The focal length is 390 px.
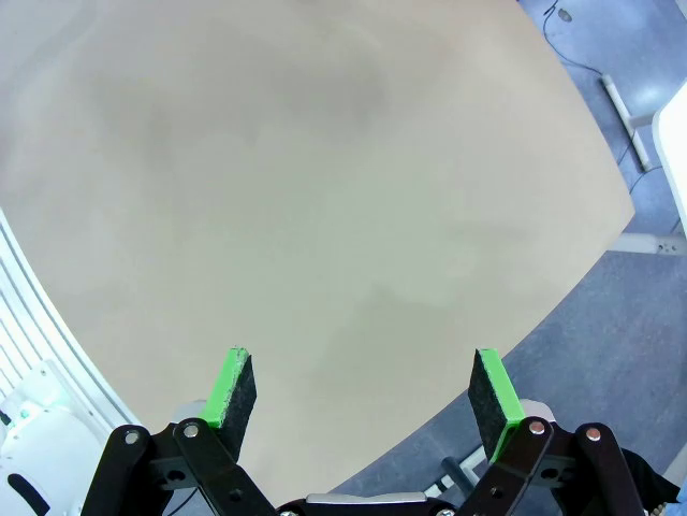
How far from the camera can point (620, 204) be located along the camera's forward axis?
399 millimetres

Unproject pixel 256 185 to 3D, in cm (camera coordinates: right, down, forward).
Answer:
(-7.5, -7.1, 32.4)

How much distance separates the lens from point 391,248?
0.35 m

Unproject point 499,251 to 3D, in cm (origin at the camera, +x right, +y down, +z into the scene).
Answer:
(15.5, -1.8, 37.0)

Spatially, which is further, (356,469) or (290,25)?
(356,469)

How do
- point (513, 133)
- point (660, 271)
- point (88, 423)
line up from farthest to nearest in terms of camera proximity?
point (660, 271)
point (88, 423)
point (513, 133)

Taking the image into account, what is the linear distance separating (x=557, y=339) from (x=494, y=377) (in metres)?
1.57

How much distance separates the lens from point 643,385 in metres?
1.57

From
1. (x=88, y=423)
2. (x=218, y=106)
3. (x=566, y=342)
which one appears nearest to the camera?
(x=218, y=106)

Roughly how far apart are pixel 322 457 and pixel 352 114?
0.33 m

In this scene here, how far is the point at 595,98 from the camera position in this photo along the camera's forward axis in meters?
1.39

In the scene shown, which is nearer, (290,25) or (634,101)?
(290,25)

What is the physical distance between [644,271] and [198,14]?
2.02m

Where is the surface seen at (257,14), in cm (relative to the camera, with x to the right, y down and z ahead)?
(-8.3, -24.2, 31.1)

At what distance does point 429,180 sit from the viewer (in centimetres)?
35.2

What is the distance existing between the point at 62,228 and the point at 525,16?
546mm

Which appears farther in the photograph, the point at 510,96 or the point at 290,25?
the point at 510,96

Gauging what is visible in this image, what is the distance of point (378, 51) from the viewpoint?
33.4cm

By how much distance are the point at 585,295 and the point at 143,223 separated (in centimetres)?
165.3

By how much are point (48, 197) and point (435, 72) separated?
393 millimetres

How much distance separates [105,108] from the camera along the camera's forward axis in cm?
29.3

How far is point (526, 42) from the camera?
361 mm

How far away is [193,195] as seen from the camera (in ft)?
1.03
